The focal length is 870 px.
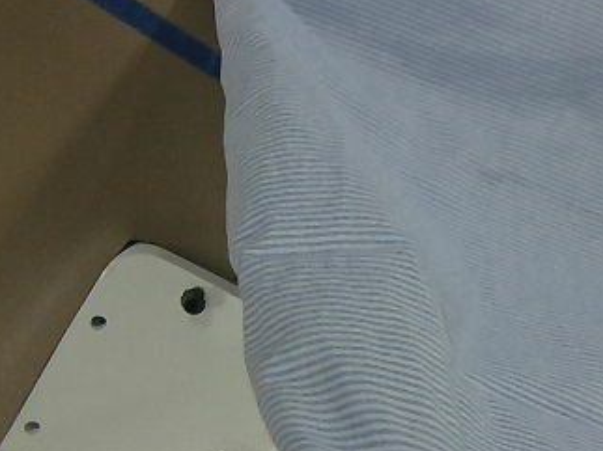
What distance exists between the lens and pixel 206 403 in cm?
41.2

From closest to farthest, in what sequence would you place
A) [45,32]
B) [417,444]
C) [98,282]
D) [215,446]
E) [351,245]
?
[417,444]
[351,245]
[45,32]
[98,282]
[215,446]

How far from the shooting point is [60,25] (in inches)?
13.75

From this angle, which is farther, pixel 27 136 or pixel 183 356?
pixel 183 356

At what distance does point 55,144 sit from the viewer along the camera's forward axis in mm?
365

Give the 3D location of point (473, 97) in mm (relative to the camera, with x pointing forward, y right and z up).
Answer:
(375, 75, 56)

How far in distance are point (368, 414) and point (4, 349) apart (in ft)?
0.856

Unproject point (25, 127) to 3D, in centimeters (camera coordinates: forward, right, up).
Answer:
(36.2, -11.3, 4.0)

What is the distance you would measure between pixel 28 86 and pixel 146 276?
0.308 ft

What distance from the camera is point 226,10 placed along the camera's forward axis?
31.7cm

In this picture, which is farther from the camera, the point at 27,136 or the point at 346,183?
the point at 27,136

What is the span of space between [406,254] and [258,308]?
0.038m

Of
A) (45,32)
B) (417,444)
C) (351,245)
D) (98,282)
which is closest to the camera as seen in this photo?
(417,444)

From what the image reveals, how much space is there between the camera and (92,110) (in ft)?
1.189

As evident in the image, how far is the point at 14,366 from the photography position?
39.8cm

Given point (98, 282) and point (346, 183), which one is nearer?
point (346, 183)

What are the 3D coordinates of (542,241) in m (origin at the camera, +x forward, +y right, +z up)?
(0.383, 0.108, -0.007)

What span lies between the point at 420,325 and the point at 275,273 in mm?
37

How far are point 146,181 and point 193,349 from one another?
82 millimetres

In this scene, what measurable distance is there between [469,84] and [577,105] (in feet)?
0.171

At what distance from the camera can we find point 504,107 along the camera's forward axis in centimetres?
37.8

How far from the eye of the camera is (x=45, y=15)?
1.140 ft

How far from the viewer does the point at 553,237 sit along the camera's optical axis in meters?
0.385
